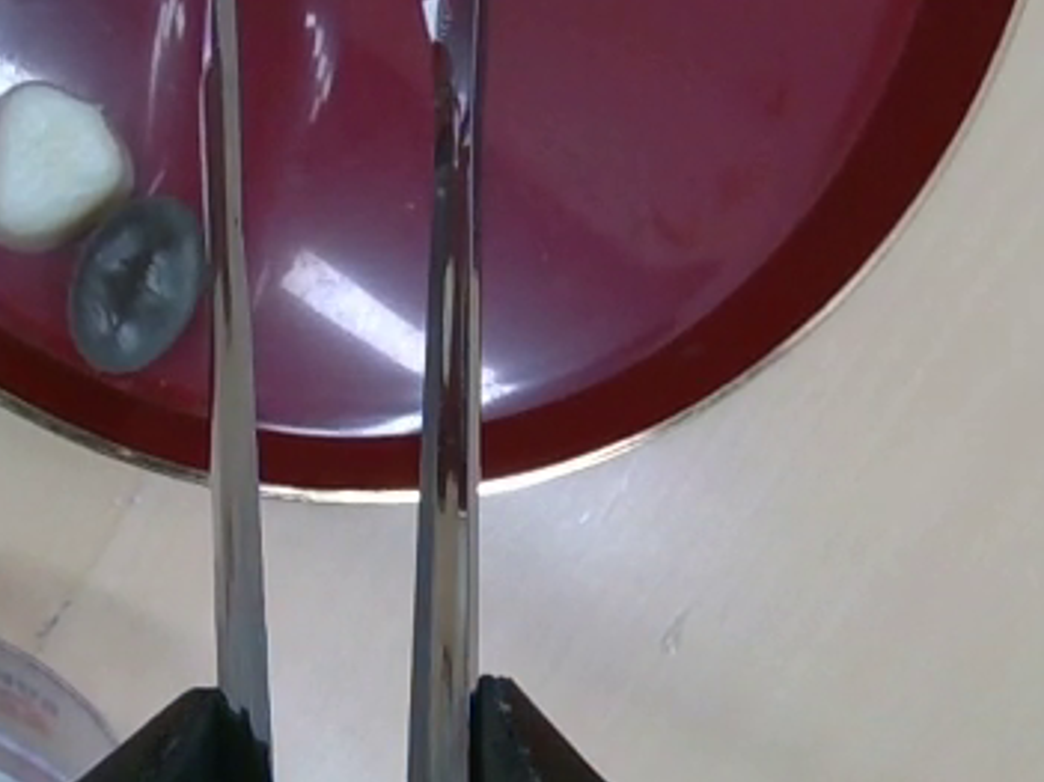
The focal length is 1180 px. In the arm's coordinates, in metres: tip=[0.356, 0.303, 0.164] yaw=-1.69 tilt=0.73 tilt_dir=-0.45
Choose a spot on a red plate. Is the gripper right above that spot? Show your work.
Red plate: at (745, 165)
Where the gripper would land: (216, 541)
Error right in the picture ≈ 0.129 m
Error up in the picture ≈ 0.085 m
Picture right, in the arm's axes = (cos(yaw), sin(yaw)) = (cos(-1.69), sin(-1.69)) = (-0.119, -0.993)
Picture up, in the arm's axes = (-sin(yaw), cos(yaw)) = (0.993, -0.119)
Move = error right · picture right + error up · picture up = 0.129 · (-0.119, -0.993) + 0.085 · (0.993, -0.119) = (0.069, -0.138) m
Goal = tip + move = (0.356, 0.303) + (0.069, -0.138) = (0.425, 0.165) m
Length of the move = √(0.069² + (-0.138)²) = 0.154 m
Lined up (within 0.02 m)? 0.154 ≥ 0.02, so no
